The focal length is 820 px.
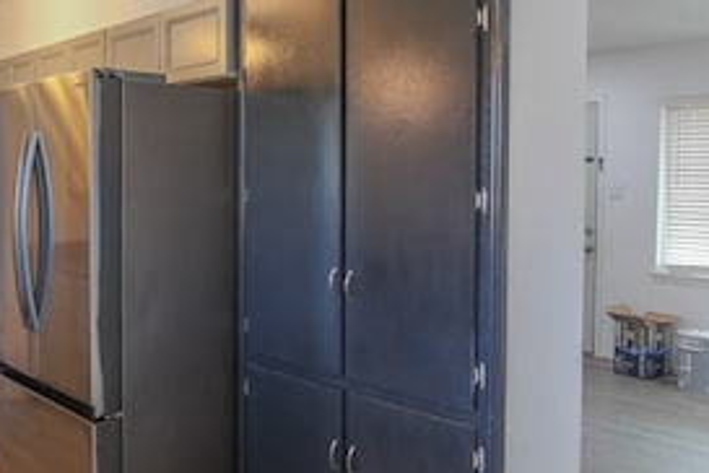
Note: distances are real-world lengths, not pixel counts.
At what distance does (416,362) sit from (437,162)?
1.92ft

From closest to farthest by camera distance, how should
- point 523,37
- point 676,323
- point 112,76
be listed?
point 523,37, point 112,76, point 676,323

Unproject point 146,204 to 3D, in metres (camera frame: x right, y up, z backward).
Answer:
(-0.73, 0.11, -2.79)

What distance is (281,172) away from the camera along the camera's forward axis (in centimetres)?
283

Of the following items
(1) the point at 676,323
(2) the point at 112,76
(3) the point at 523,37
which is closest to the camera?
(3) the point at 523,37

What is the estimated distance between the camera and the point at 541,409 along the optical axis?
241 centimetres

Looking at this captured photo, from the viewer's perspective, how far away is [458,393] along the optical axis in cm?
233

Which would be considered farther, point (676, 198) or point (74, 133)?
point (676, 198)

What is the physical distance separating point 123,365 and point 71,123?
852 mm

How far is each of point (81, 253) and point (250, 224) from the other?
0.61m

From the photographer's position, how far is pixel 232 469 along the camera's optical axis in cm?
308

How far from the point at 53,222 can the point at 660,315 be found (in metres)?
4.97

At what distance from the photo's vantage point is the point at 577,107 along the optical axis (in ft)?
8.19

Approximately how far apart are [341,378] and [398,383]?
0.79ft

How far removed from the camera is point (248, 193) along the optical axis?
2975 millimetres

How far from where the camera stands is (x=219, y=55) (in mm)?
3014

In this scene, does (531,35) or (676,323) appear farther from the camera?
(676,323)

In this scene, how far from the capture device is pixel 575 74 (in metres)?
2.47

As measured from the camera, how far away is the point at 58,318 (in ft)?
9.33

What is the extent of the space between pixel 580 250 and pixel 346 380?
2.68 ft

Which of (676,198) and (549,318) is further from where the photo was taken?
(676,198)

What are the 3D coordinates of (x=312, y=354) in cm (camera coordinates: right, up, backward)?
(-15, -39, -274)

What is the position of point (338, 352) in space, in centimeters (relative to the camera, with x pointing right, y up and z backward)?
(-6, -37, -266)
